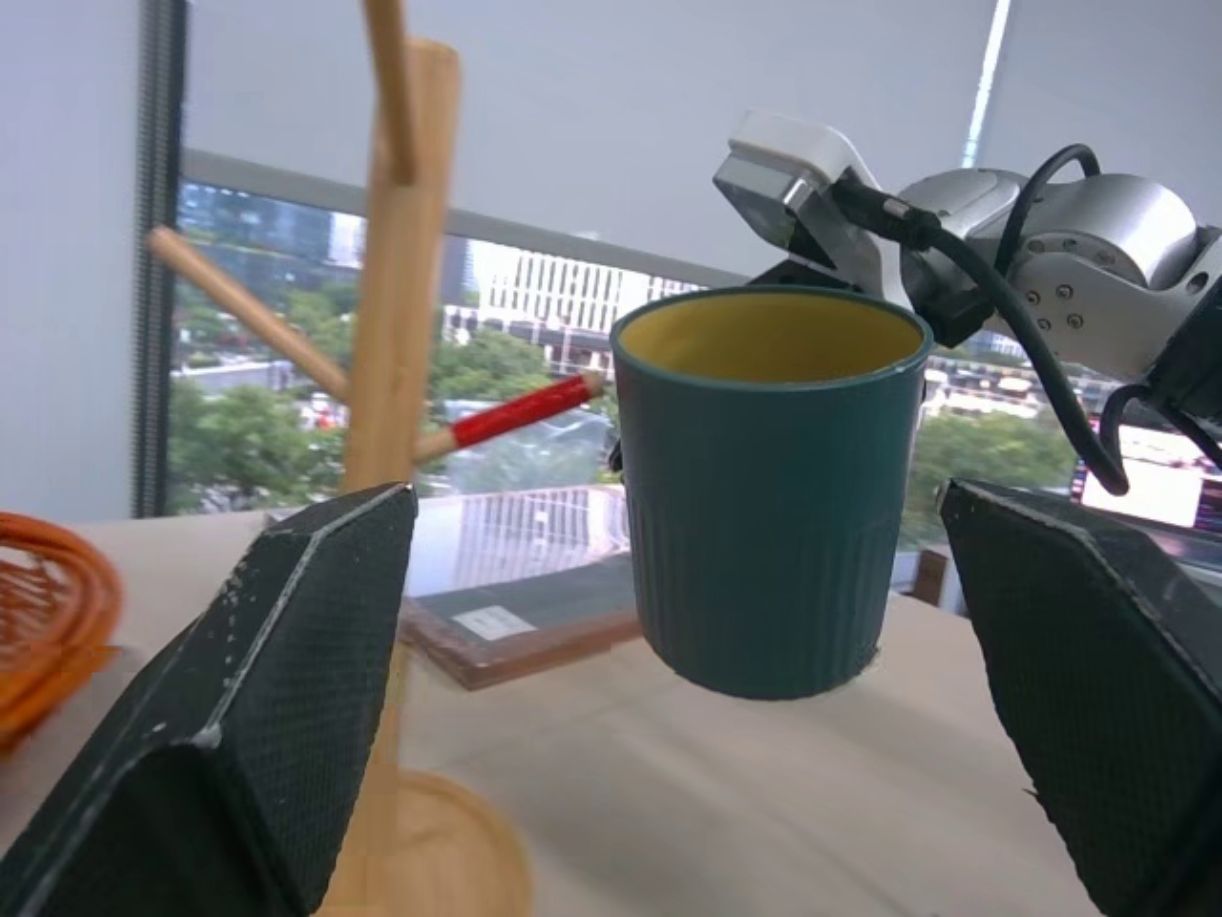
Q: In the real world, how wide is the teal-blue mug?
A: 0.069 m
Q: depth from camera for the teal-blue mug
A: 0.162 m
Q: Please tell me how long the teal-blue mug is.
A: 0.112 m
